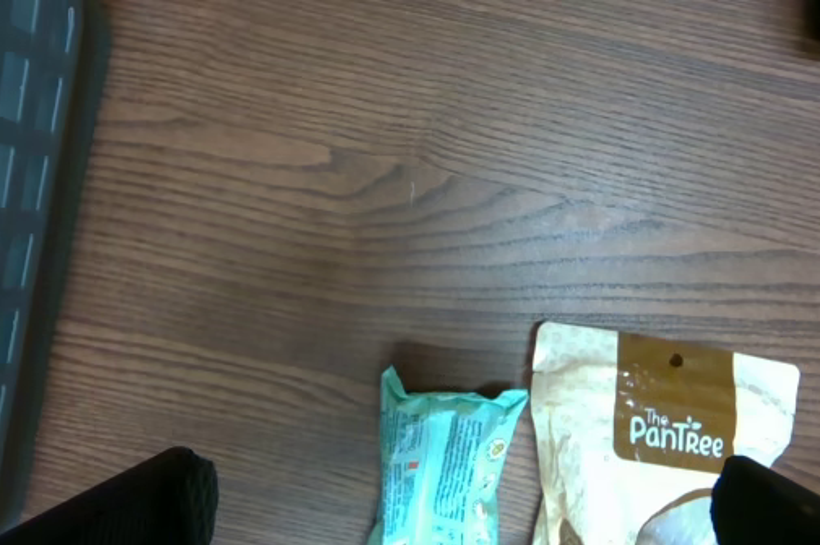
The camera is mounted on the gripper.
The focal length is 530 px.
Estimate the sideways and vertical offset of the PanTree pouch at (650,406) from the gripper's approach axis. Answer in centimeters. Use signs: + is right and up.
10.0, -10.1
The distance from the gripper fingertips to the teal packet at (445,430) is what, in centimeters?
17.5
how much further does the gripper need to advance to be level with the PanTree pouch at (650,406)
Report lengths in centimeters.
15.0
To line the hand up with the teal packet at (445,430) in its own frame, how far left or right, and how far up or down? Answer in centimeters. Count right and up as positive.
-0.7, -10.8
